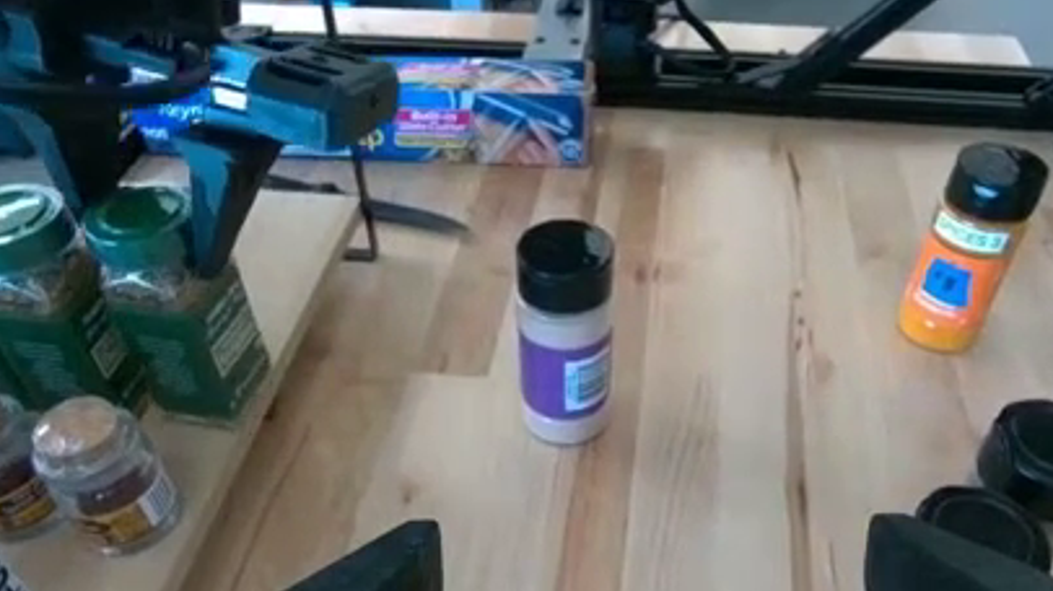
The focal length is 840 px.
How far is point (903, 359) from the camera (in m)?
0.493
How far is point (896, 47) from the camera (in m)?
0.787
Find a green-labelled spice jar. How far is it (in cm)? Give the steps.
Pixel: (185, 317)
Edge pixels: (119, 189), (238, 414)
Size in the image = √((238 − 119)² + (414 − 189)²) = 255 px
True size ≈ 10.9 cm
Distance = focal length × true size ÷ size in the image = 840 × 10.9 ÷ 255 = 35.9 cm
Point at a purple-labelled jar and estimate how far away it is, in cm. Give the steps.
Pixel: (566, 250)
Edge pixels: (520, 333), (610, 333)
Size in the image = 610 − 520 = 90 px
True size ≈ 4.3 cm
Distance = focal length × true size ÷ size in the image = 840 × 4.3 ÷ 90 = 40.1 cm
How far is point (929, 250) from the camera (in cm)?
46.6
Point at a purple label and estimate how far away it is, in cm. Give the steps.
Pixel: (566, 374)
Edge pixels: (522, 377), (608, 377)
Size in the image = 608 − 522 = 86 px
True size ≈ 4.3 cm
Distance = focal length × true size ÷ size in the image = 840 × 4.3 ÷ 86 = 42.0 cm
